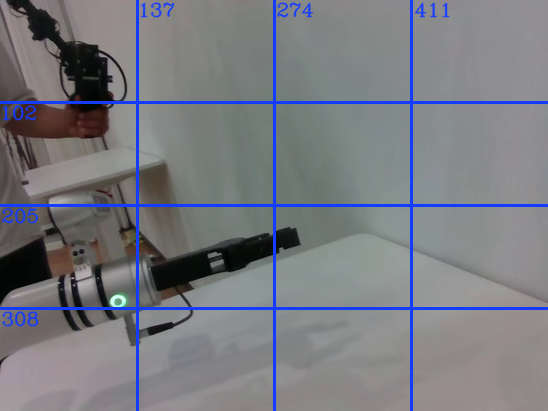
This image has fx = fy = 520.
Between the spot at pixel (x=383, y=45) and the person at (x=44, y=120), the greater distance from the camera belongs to the person at (x=44, y=120).
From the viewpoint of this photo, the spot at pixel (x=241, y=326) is 65.7 centimetres away.
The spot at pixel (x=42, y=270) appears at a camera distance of 108.6 centimetres.
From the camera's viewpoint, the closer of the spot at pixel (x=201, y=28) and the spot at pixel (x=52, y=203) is the spot at pixel (x=52, y=203).
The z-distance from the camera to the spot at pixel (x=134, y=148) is 240.4 centimetres.
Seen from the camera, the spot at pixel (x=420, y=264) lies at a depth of 74.1 centimetres.
